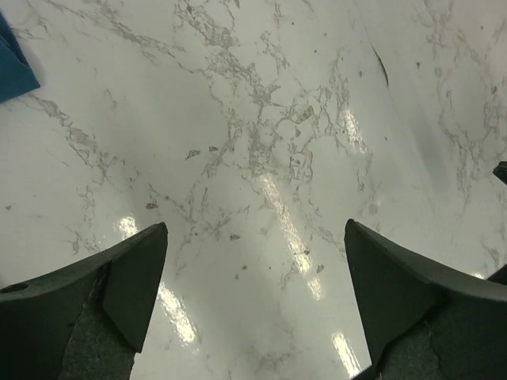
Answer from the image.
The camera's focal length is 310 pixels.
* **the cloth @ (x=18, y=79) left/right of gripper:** Left
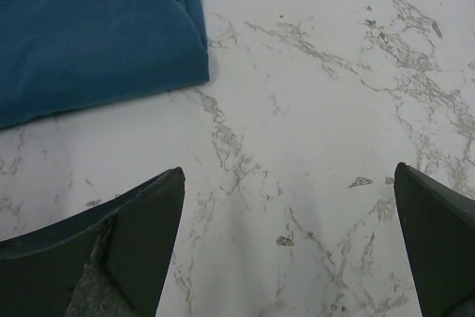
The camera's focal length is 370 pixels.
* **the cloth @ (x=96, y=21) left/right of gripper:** Left
